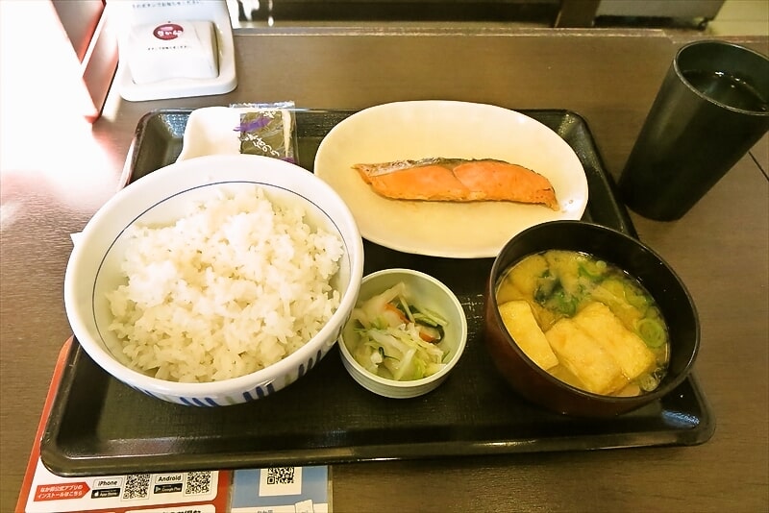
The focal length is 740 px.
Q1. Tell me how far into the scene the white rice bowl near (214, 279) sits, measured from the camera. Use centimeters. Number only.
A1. 38.9

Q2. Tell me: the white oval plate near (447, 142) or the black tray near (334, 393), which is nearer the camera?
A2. black tray

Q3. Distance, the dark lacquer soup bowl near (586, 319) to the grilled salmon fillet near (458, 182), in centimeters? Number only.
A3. 14.2

